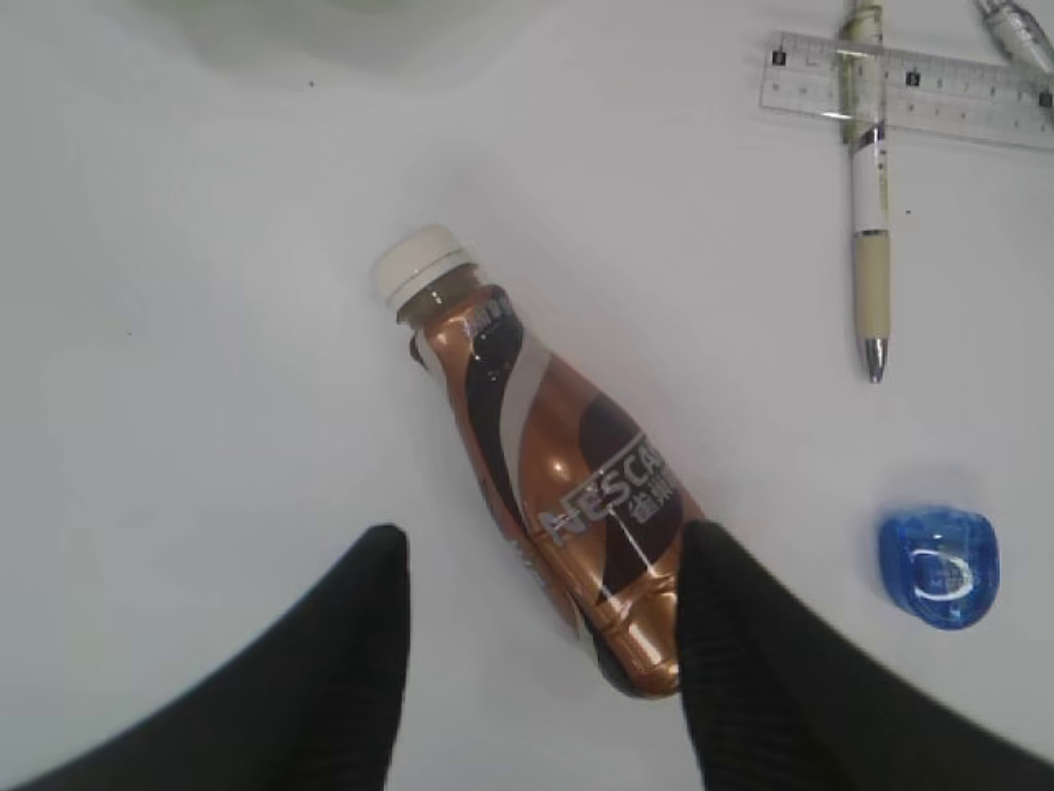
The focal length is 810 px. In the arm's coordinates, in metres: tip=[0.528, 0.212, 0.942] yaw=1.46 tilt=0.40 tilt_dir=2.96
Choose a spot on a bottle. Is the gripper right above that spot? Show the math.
Bottle: pixel (583, 495)
Going straight down, the gripper lands at: (524, 484)
Offset right in the picture: about 0.018 m
Offset up in the picture: about -0.003 m
Picture right, in the arm's axes = (cos(yaw), sin(yaw)) = (cos(1.46), sin(1.46)) = (0.111, 0.994)
Picture up, in the arm's axes = (-sin(yaw), cos(yaw)) = (-0.994, 0.111)
Move = offset right * picture right + offset up * picture up = 0.018 * (0.111, 0.994) + (-0.003) * (-0.994, 0.111) = (0.005, 0.018) m
New position = tip + move = (0.528, 0.212) + (0.005, 0.018) = (0.533, 0.230) m
Length of the move = sqrt(0.005^2 + 0.018^2) = 0.019 m
Lined up (within 0.02 m)? 0.019 < 0.02, so yes
